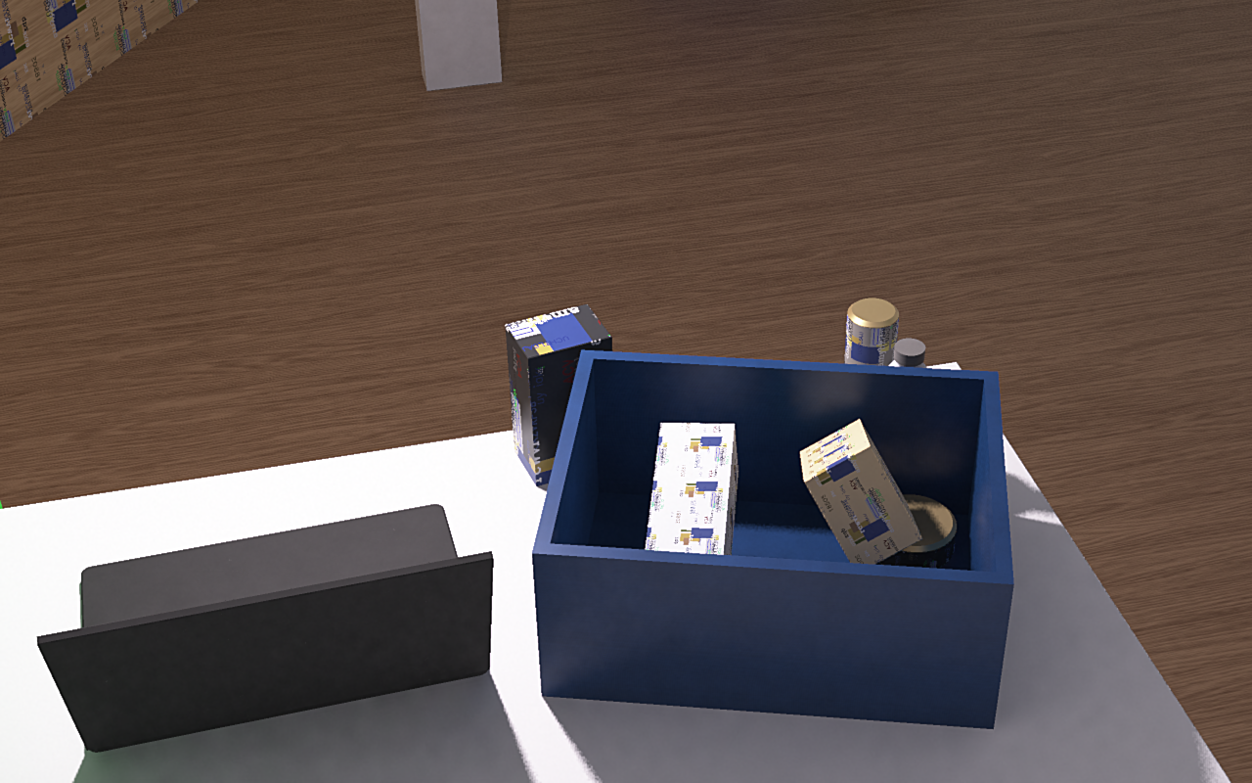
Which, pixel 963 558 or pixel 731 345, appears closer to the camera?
pixel 963 558

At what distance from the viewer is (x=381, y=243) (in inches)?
151.87

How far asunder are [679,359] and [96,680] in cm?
61.7

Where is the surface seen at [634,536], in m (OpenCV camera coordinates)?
(0.008, 0.144, 1.801)

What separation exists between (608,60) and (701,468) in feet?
9.898

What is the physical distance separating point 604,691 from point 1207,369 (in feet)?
7.039

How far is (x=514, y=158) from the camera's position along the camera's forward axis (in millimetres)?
4145

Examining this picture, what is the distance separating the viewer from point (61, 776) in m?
1.568

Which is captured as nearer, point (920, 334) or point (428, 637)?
point (428, 637)

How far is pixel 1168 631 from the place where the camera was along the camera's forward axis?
2863mm

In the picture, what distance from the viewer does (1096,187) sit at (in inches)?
156.79

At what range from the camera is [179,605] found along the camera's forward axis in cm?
172.2

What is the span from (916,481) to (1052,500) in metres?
1.404

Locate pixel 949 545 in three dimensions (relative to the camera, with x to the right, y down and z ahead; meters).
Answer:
(0.310, 0.148, 1.742)

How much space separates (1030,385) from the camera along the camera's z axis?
339.9cm

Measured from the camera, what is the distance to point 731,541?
1667 mm

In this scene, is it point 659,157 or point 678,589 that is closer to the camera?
point 678,589

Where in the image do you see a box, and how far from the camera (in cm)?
(858, 495), 158.6 cm
